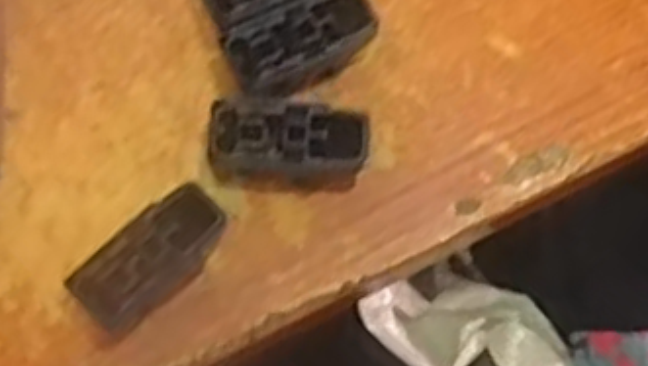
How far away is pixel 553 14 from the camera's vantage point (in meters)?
0.387

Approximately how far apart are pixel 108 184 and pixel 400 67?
10.3 centimetres

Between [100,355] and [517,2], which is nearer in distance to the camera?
[100,355]

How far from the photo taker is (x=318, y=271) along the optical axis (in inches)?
14.19

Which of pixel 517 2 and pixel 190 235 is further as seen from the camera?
pixel 517 2

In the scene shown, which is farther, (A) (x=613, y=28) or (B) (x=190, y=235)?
(A) (x=613, y=28)

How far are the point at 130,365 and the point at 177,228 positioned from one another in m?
0.046

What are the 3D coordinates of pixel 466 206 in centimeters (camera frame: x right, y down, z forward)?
(4.6, 0.8, 36.7)

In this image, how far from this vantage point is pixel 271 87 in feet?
1.187

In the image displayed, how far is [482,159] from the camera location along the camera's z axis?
1.219 feet

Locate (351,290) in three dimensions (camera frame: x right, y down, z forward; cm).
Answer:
(0.9, 3.4, 35.8)

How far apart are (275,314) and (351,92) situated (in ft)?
0.257

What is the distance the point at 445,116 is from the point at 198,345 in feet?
0.357

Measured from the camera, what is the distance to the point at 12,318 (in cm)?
35.5

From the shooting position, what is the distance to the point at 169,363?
35.2cm

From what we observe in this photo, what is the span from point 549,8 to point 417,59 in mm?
49

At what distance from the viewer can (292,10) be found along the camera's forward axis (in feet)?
1.199

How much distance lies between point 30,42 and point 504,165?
0.531ft

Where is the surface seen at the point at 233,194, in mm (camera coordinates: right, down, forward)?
(-29, 4, 368)

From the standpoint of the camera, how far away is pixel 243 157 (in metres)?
0.355

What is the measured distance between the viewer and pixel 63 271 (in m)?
0.359
